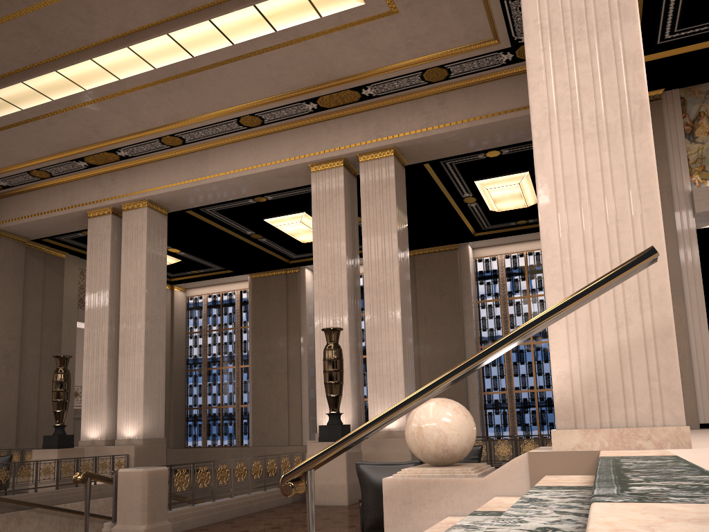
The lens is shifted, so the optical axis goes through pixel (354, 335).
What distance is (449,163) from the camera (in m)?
12.6

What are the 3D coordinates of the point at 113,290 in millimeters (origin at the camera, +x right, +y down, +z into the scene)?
(-5464, -1029, 13814)

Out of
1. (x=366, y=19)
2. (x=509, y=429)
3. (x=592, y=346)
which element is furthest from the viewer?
(x=509, y=429)

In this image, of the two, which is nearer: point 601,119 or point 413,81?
point 601,119

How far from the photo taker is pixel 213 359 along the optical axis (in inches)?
835

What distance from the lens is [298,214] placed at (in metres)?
15.1

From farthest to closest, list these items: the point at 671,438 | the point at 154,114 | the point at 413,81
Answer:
the point at 154,114, the point at 413,81, the point at 671,438

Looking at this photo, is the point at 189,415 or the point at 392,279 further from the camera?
the point at 189,415

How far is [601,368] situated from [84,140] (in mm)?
12376

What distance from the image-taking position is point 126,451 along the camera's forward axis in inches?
496

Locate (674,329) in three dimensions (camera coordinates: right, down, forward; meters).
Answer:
(1.84, -0.04, 3.51)

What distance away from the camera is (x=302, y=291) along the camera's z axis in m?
19.6

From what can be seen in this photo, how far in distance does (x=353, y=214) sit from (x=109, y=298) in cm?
591

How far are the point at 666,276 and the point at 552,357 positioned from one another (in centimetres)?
80

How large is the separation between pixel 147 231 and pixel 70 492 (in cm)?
576

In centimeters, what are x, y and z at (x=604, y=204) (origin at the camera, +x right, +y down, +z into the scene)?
(154, -81, 375)

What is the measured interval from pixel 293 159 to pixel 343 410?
198 inches

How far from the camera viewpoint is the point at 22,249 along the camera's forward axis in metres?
15.8

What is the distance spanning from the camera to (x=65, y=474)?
36.2ft

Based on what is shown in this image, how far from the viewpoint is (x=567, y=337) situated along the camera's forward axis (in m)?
3.73

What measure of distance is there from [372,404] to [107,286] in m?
6.90

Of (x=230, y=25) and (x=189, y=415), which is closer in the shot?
(x=230, y=25)

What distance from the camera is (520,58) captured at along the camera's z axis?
10300 millimetres
